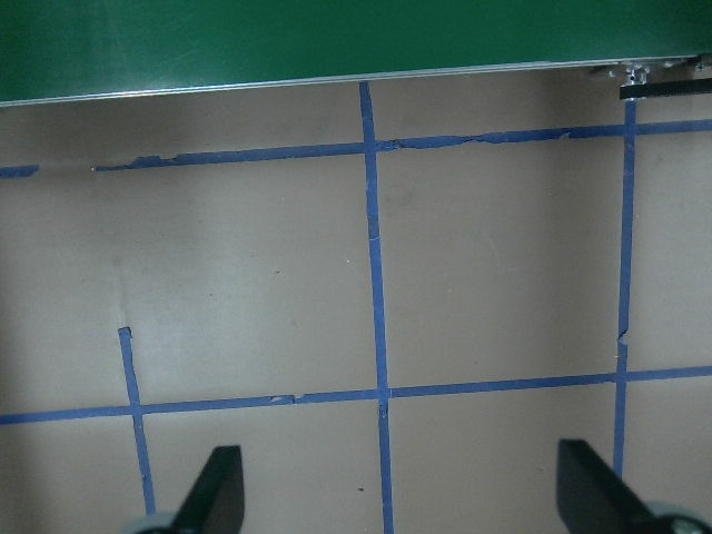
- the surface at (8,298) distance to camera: 49.2 cm
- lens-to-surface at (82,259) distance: 48.5 cm
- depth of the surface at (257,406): 51.6 cm
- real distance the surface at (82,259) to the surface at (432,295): 33.4 cm
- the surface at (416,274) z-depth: 49.3 cm
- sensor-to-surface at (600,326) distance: 50.6 cm
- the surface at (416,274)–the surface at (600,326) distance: 19.0 cm
